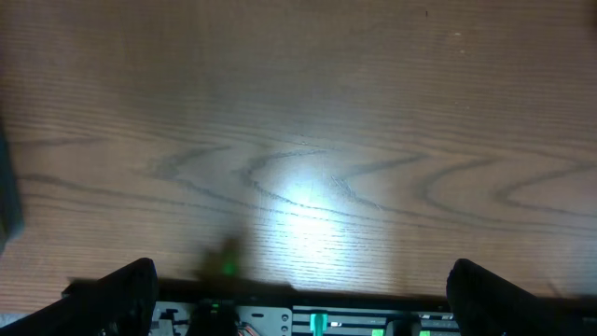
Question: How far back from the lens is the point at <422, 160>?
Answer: 34.7 centimetres

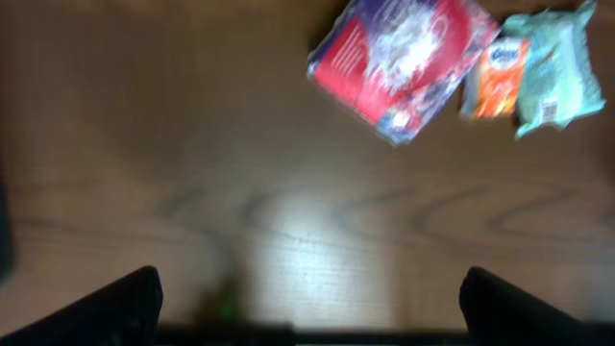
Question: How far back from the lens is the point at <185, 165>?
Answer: 35.3 centimetres

